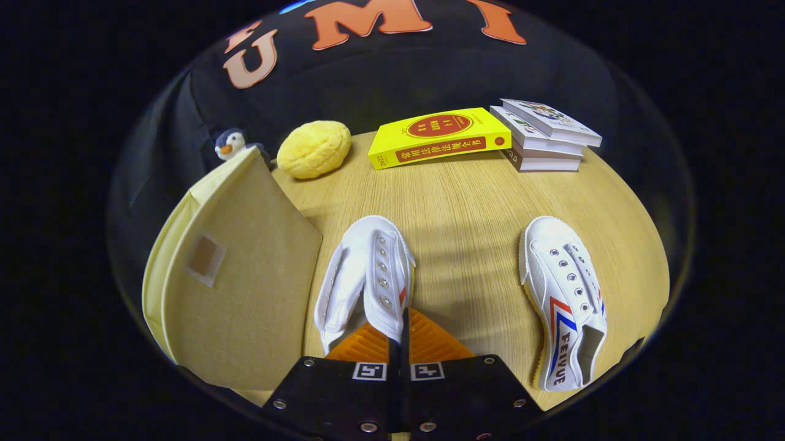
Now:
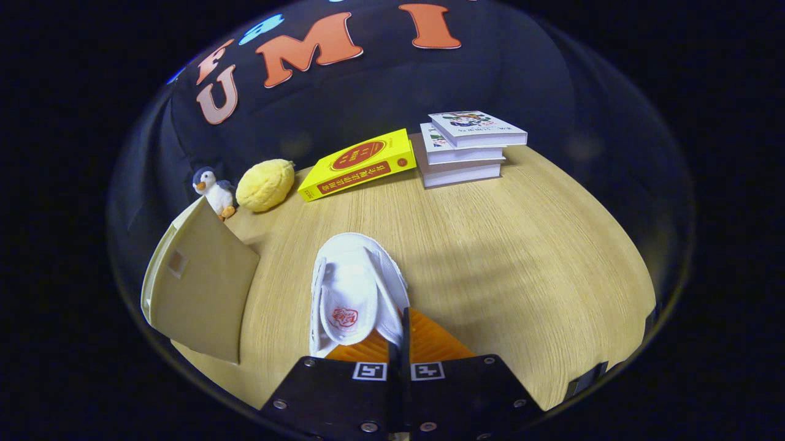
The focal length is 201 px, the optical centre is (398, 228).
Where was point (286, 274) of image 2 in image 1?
hidden
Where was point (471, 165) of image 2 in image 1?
[558, 156]
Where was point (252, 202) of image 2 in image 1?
[300, 166]
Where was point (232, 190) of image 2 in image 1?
[267, 153]
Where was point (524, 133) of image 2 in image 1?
[599, 137]
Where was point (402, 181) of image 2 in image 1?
[491, 160]
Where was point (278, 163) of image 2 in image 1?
[335, 124]
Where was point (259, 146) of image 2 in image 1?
[296, 110]
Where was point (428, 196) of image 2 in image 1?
[525, 179]
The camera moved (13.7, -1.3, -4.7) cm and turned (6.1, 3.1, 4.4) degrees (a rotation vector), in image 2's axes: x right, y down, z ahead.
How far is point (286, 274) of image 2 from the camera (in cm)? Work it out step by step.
In image 1: hidden, so can't triangulate
Depth by eye ≈ 26.8 cm
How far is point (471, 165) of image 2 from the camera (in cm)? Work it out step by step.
In image 1: (558, 156)
Lens distortion: too large to triangulate
Depth by eye ≈ 34.0 cm
